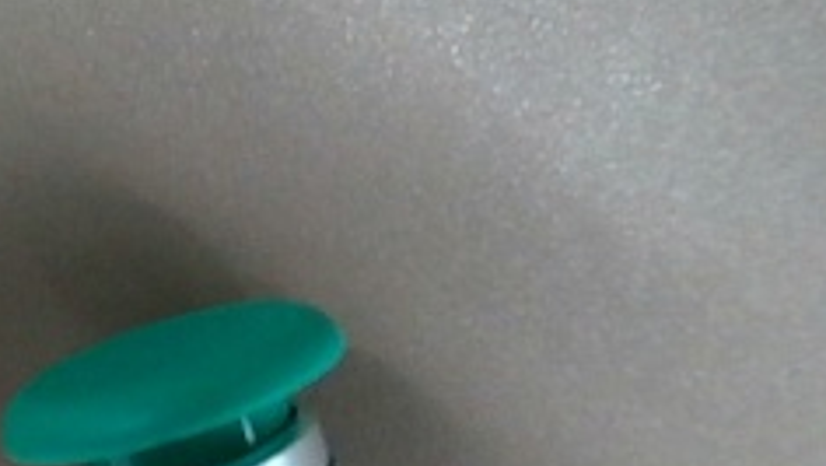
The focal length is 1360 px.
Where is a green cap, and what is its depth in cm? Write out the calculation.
Position in the image: (183, 401)
Edges: (4, 447), (342, 356)
Size in the image = sqrt((342 - 4)^2 + (447 - 356)^2) = 350 px
Real size: about 3.7 cm
Depth = focal length * real size / size in the image = 1360 * 3.7 / 350 = 14.4 cm
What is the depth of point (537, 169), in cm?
16.6
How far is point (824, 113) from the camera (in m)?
0.17
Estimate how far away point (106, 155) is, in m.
0.17
